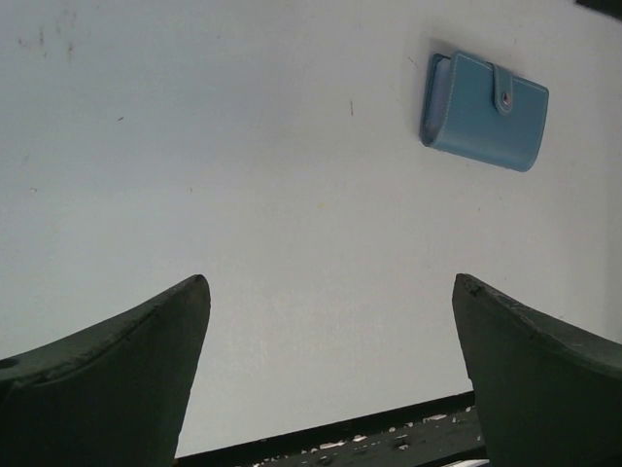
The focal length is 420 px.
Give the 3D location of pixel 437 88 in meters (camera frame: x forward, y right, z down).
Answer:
(0.315, 0.097, -0.111)

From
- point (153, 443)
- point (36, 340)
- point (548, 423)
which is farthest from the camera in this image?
point (36, 340)

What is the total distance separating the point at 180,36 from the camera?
0.259 m

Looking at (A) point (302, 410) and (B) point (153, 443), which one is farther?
(A) point (302, 410)

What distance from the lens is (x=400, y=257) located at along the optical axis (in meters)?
0.330

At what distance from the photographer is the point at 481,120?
1.035 feet

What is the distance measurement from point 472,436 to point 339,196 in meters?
0.255

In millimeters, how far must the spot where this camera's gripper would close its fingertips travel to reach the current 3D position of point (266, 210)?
147

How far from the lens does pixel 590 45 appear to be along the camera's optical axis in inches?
15.55

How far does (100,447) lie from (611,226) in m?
0.502

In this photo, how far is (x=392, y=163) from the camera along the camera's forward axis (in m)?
0.321

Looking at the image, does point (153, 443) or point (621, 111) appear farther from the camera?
point (621, 111)

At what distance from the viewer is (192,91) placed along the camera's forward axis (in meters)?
0.264

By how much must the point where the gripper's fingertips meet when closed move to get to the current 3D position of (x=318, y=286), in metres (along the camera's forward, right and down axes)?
(0.156, -0.001, 0.020)

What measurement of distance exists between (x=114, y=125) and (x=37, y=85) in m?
0.041

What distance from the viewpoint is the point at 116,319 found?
0.105 m

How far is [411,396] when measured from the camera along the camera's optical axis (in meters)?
0.344

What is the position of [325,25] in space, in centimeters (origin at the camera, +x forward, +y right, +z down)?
(29.3, 1.0, -14.6)

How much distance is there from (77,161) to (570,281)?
0.439 m

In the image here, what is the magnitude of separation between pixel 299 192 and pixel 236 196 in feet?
0.145

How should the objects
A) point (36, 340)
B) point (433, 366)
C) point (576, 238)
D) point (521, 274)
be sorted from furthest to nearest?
point (576, 238), point (521, 274), point (433, 366), point (36, 340)

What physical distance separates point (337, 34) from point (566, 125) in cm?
24.9

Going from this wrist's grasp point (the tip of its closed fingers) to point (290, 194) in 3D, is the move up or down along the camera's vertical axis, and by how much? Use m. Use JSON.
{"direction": "up", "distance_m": 0.046}

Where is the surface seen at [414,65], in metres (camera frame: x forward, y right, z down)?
(0.322, 0.081, -0.131)

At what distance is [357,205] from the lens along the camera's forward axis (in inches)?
12.30

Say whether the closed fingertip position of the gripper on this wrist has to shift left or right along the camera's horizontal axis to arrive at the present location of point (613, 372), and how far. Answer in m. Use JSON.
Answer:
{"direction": "right", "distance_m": 0.041}
